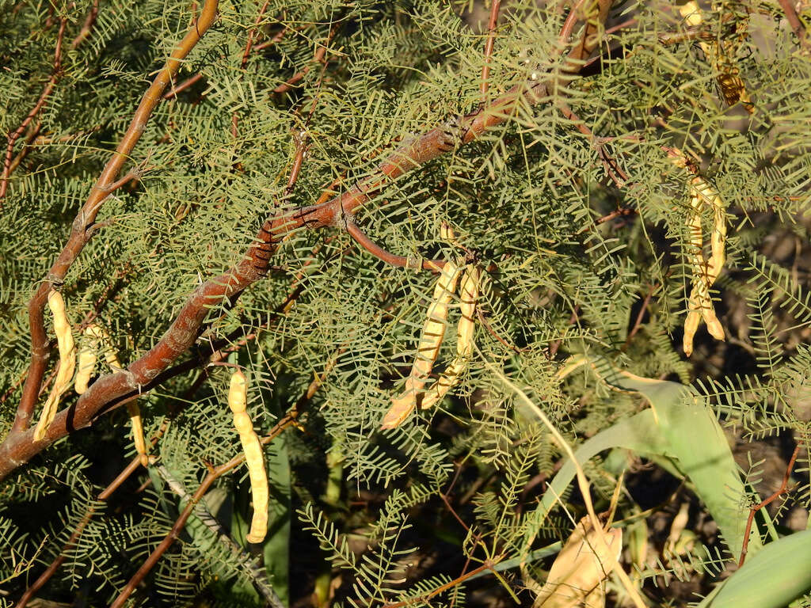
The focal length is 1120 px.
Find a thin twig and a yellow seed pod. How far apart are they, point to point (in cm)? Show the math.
Thin twig: pixel (766, 503), depth ≈ 79.8 cm
Yellow seed pod: pixel (698, 257), depth ≈ 63.1 cm
Offset across the image ≈ 19.3 cm
Depth offset = 79.8 - 63.1 = 16.7 cm
Straight-line distance = sqrt(offset across the image^2 + depth offset^2) = sqrt(19.3^2 + 16.7^2) = 25.5 cm
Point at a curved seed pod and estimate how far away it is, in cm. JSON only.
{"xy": [250, 457], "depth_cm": 65.6}
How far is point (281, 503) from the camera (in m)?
1.110
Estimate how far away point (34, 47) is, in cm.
102.1
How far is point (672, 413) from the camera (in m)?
0.905
